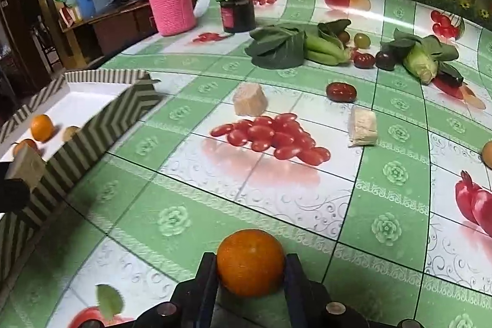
Measured from the camera, the farther of the dark jar @ (237,12) and the red fruit @ (341,91) is the dark jar.
Ranking the pink-sleeved jar @ (171,3) and the orange @ (252,263) by depth, the farther comes out as the pink-sleeved jar.
